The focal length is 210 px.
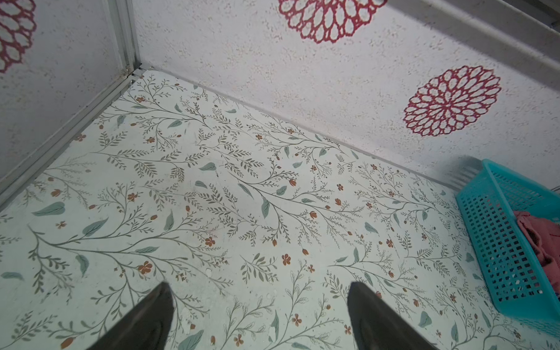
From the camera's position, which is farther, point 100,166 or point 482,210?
point 482,210

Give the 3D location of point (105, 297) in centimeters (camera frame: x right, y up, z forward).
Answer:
(-21.2, -14.0, 23.3)

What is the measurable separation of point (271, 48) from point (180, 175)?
0.318 metres

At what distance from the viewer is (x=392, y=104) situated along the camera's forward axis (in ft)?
1.707

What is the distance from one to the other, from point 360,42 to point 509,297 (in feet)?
1.773

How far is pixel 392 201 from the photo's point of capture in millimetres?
515

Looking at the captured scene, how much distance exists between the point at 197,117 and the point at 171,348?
0.373 meters

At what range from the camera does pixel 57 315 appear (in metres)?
0.210

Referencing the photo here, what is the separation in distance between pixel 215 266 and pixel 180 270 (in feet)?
0.156

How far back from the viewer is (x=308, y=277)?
0.339m

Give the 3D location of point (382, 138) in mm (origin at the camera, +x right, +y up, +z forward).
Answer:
(278, 95, 592)

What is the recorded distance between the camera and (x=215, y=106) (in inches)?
18.71

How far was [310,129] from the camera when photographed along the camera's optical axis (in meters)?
0.557

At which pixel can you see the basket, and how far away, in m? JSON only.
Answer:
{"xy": [496, 243], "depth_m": 0.470}

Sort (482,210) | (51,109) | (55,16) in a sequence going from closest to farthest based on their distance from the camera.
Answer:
(55,16) → (51,109) → (482,210)

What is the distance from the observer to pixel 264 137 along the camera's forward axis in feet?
1.562

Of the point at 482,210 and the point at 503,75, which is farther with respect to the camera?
the point at 482,210

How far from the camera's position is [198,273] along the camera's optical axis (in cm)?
28.4
